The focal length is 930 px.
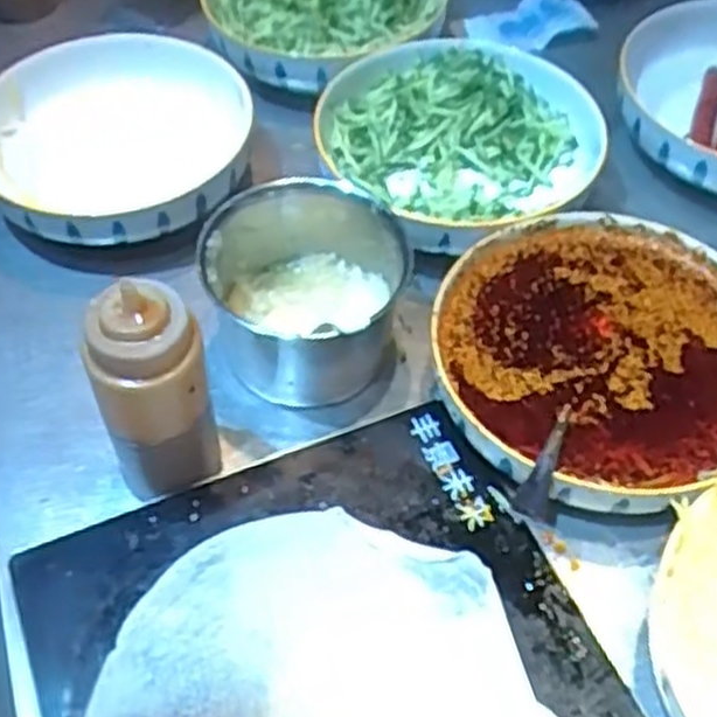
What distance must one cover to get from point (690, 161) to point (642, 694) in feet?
1.42

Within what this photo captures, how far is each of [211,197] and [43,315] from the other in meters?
0.16

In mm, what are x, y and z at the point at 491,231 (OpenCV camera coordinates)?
(96, -92, 680)

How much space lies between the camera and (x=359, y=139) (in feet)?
2.62

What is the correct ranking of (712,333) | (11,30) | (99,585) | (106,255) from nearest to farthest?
(99,585), (712,333), (106,255), (11,30)

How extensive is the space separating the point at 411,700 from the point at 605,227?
0.37 metres

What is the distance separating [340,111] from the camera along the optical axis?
0.81 metres

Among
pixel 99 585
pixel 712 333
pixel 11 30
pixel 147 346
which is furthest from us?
pixel 11 30

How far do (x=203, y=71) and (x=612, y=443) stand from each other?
1.485 ft

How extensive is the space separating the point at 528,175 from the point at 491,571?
378mm

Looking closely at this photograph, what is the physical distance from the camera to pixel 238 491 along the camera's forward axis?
1.920ft

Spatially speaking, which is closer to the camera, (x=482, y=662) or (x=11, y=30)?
(x=482, y=662)

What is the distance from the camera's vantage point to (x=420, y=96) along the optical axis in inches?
31.91

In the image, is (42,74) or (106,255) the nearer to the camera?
(106,255)

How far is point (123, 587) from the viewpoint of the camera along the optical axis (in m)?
0.55

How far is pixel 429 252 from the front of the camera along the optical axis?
70.0 centimetres

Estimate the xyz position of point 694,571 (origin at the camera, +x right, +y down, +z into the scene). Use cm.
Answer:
(18.5, 11.8, 52.2)

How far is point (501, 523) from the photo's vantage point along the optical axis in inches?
22.89

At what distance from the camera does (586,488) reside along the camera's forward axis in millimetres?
558

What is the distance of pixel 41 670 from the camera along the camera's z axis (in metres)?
0.52

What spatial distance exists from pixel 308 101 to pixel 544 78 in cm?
21.2

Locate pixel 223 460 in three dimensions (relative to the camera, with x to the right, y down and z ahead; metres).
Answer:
(-0.093, 0.070, 0.639)

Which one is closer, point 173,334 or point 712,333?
point 173,334
